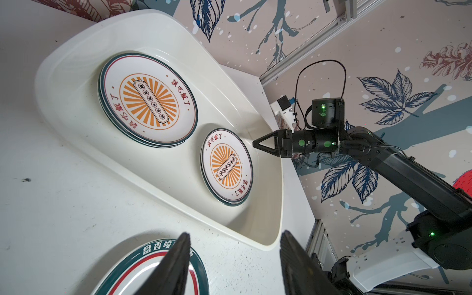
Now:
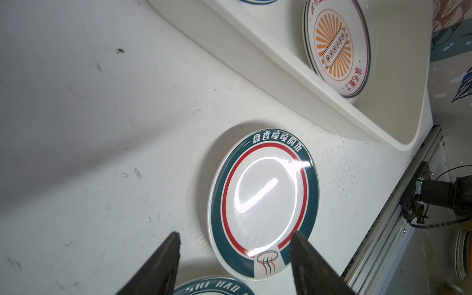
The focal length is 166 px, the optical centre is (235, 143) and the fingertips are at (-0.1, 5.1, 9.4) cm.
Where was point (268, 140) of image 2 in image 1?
[160, 249]
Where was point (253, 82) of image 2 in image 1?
[153, 199]
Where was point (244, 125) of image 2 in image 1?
[139, 237]
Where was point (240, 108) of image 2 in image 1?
[137, 221]
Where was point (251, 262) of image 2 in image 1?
out of view
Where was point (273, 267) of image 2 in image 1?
out of view
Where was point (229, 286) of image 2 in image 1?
out of view
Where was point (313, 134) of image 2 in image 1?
[209, 238]
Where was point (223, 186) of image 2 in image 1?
out of view
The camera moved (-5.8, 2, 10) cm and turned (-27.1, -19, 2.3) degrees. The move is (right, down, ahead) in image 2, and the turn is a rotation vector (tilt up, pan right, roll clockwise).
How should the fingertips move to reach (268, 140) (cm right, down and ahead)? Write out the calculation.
In image 1: (160, 249)
Lens distortion: small
Without the rotation = (160, 249) rotated by (27.1, 19, -2.3) degrees = (228, 156)
Disparity in x = 228 − 268 = -40 px
Pixels from centre = 228 − 235 = -7 px
Depth = (focal length × move right − pixels from centre × move ahead) / disparity = (166 × (-5.8) − (-7) × 10) / (-40) = (-962.8 − (-70)) / (-40) = -892.8 / (-40) = 22.3 cm
Right of the camera = (x − centre x) × depth / focal length = (268 − 235) × 22.3 / 166 = 4.4 cm
Down from the camera = (y − centre y) × depth / focal length = (140 − 143) × 22.3 / 166 = -0.4 cm
Offset = (right, down, depth) − fingertips = (4.4, -0.4, 22.3) − (-0.1, 5.1, 9.4) = (4.5, -5.5, 12.9) cm
Is that point where the fingertips would close? no
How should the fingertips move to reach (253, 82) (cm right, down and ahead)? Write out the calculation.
In image 1: (153, 199)
Lens distortion: small
Without the rotation = (153, 199) rotated by (27.1, 19, -2.3) degrees = (217, 118)
Disparity in x = 217 − 253 = -36 px
Pixels from centre = 217 − 235 = -18 px
Depth = (focal length × move right − pixels from centre × move ahead) / disparity = (166 × (-5.8) − (-18) × 10) / (-36) = (-962.8 − (-180)) / (-36) = -782.8 / (-36) = 21.7 cm
Right of the camera ≈ 2.5 cm
Down from the camera ≈ -7.5 cm
Offset = (right, down, depth) − fingertips = (2.5, -7.5, 21.7) − (-0.1, 5.1, 9.4) = (2.6, -12.6, 12.3) cm
Is that point where the fingertips would close? no
